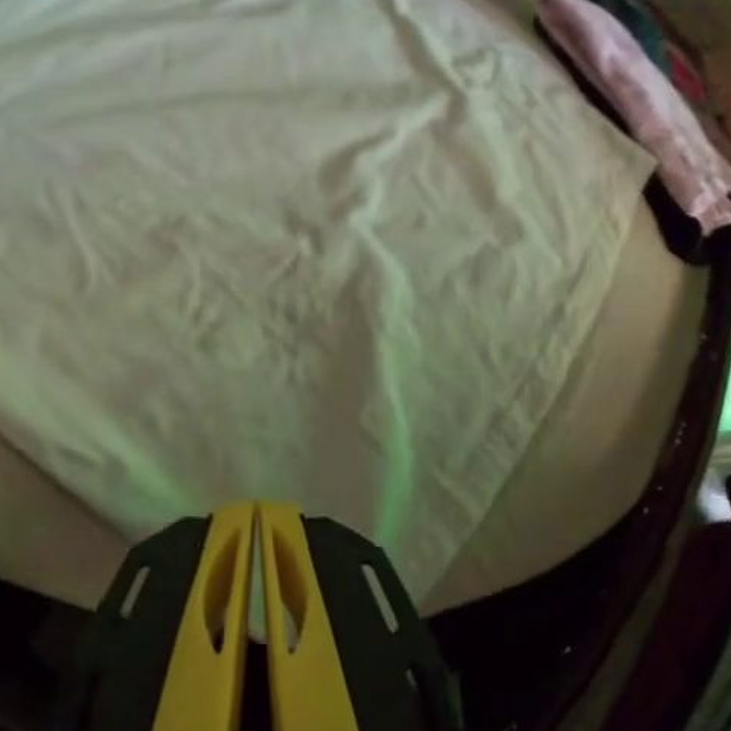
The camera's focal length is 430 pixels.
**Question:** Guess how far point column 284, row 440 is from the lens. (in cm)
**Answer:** ~20.5 cm

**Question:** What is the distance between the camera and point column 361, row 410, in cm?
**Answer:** ~22.3 cm

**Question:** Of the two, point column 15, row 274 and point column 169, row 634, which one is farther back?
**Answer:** Point column 15, row 274

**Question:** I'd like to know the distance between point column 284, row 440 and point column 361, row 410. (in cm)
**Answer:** ~4.4 cm

